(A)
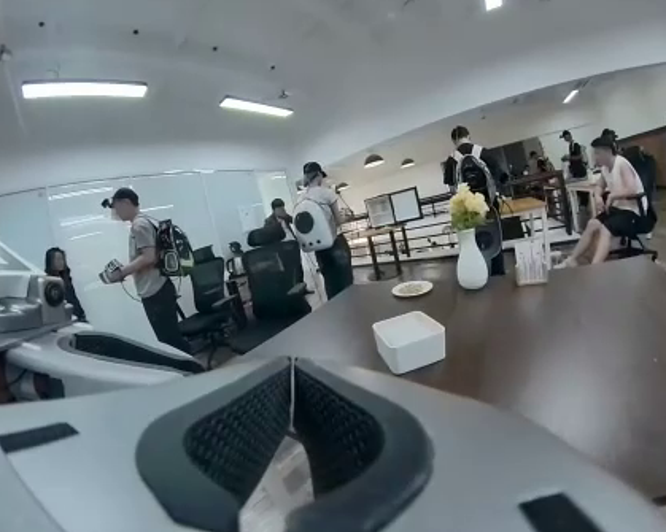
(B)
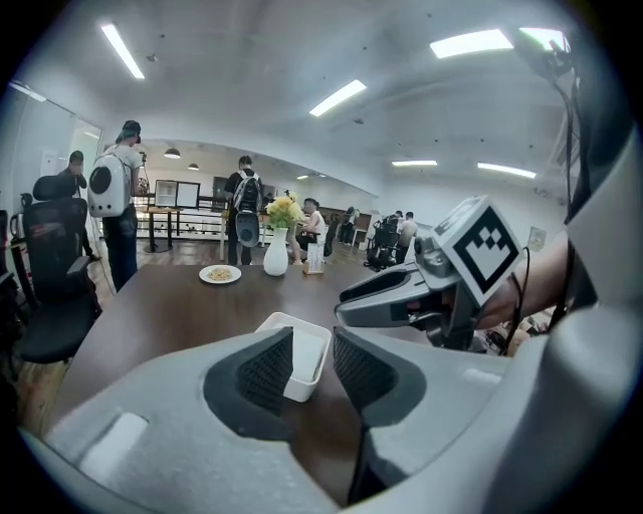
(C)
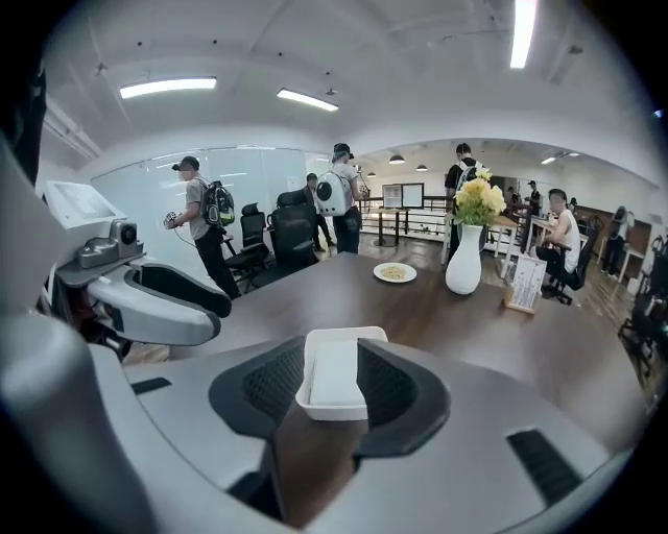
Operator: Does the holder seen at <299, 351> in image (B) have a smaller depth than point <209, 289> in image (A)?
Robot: Yes.
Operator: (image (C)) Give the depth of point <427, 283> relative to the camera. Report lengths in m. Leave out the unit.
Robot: 0.5
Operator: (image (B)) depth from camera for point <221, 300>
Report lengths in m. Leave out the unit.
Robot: 0.4
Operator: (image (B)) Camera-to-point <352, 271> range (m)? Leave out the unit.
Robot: 0.9
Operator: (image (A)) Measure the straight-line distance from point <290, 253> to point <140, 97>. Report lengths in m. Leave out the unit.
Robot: 3.2
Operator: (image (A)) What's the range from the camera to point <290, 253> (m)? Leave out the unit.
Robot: 1.8
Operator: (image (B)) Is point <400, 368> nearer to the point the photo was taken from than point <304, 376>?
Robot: Yes.
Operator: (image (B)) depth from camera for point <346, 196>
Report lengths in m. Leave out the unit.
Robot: 4.9
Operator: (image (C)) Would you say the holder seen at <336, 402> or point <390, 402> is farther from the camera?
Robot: holder seen at <336, 402>
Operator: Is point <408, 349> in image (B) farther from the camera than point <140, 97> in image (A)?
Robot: No.
